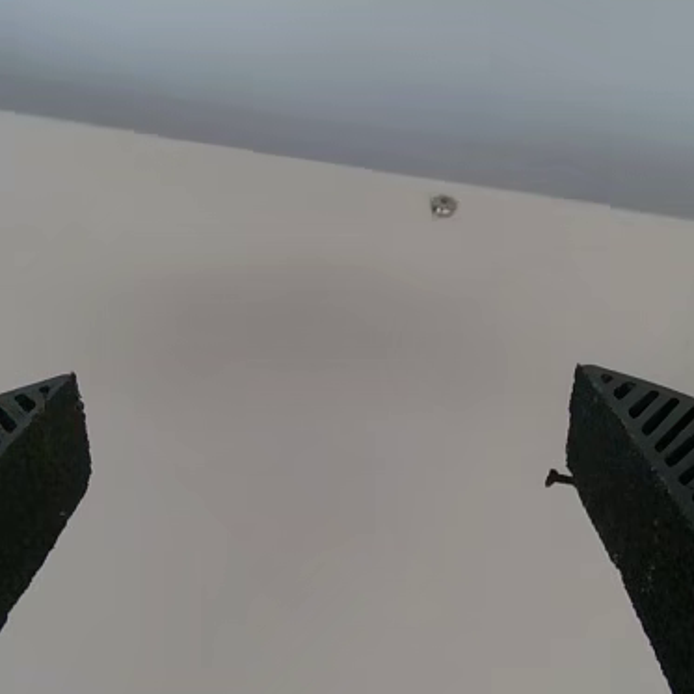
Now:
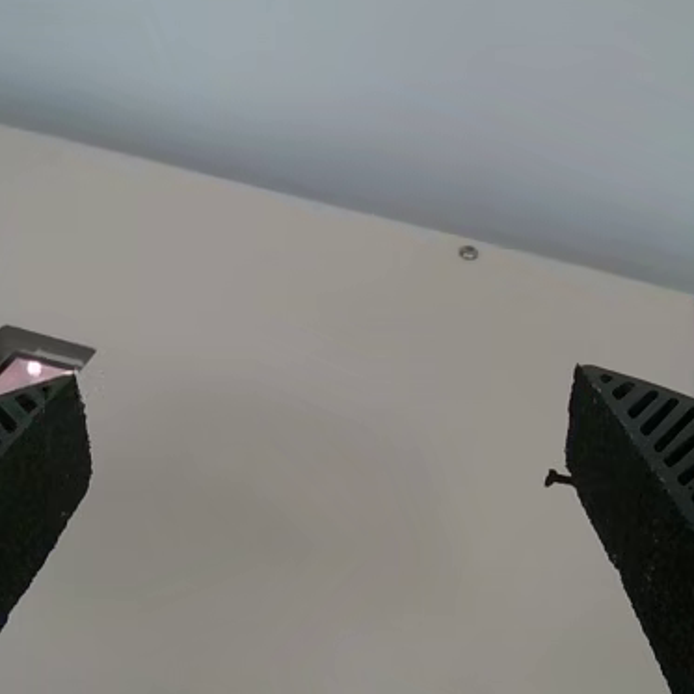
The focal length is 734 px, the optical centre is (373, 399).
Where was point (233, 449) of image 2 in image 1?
[143, 567]
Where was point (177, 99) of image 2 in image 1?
[57, 32]
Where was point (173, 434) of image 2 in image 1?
[71, 551]
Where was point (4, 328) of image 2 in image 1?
out of view
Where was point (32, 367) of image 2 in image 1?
out of view
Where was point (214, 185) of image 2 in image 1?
[120, 149]
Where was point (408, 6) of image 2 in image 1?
out of view
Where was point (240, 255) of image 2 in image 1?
[153, 259]
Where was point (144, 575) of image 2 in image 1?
out of view
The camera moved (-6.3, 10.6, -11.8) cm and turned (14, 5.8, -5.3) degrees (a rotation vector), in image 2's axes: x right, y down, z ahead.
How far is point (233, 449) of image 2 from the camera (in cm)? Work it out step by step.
Same point in image 1: (143, 567)
Lens distortion: small
Without the rotation = (143, 567) rotated by (-14, -5.8, 5.3) degrees = (7, 753)
Disparity in y = 753 - 449 = 304 px
Pixels from centre = 753 - 399 = 354 px
Depth = (focal length * move down - pixels from centre * move ahead) / disparity = (734 * 10.6 - 354 * (-11.8)) / 304 = (7780.4 - (-4177.2)) / 304 = 11957.6 / 304 = 39.3 cm
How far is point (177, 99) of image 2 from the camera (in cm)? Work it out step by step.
Same point in image 1: (57, 32)
Lens distortion: small
Without the rotation = (57, 32) rotated by (-14, -5.8, 5.3) degrees = (25, 195)
Disparity in x = 25 - 177 = -152 px
Pixels from centre = 25 - 373 = -348 px
Depth = (focal length * move right - pixels from centre * move ahead) / disparity = (734 * (-6.3) - (-348) * (-11.8)) / (-152) = (-4624.2 - 4106.4) / (-152) = -8730.6 / (-152) = 57.4 cm
